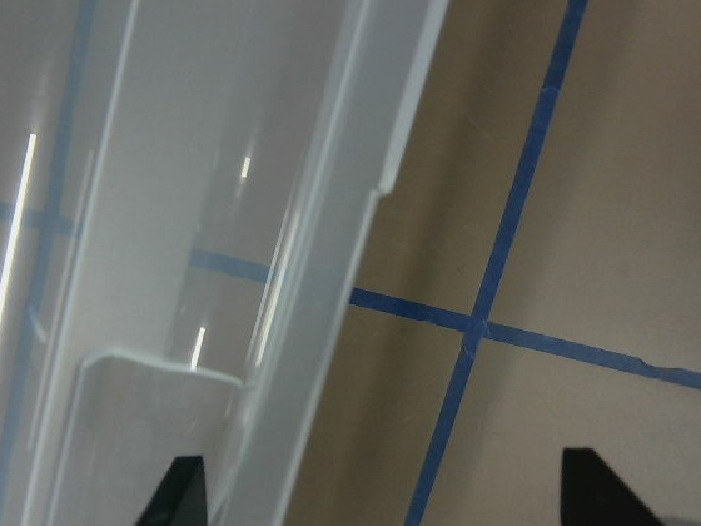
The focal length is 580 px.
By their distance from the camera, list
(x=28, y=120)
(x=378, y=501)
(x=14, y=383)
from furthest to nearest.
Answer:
(x=378, y=501)
(x=14, y=383)
(x=28, y=120)

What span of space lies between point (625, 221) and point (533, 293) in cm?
6.5

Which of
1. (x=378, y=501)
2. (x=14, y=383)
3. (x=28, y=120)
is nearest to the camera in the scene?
(x=28, y=120)

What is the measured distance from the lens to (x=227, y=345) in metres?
0.331

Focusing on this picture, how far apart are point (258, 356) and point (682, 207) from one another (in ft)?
0.841

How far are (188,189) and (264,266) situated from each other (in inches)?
2.30

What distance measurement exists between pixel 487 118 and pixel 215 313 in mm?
185

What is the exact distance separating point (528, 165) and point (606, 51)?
72mm

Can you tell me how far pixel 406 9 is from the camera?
0.302 m

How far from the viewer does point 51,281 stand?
317 millimetres

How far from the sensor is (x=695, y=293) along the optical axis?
34.5 centimetres

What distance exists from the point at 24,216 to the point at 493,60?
265mm

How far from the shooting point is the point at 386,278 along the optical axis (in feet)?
1.086

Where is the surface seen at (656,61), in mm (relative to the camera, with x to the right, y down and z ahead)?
(166, -109, 317)

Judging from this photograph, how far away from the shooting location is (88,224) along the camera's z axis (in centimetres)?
31.2

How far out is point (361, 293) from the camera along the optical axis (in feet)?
1.089

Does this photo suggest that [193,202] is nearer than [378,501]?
Yes

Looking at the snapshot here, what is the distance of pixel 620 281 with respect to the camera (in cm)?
34.1

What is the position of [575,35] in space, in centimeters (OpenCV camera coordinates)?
(12.0, -12.1, 31.1)

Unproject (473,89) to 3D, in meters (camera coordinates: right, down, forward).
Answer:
(0.066, -0.093, 0.313)

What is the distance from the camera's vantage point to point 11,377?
32.6 cm

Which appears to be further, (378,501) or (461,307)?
(378,501)
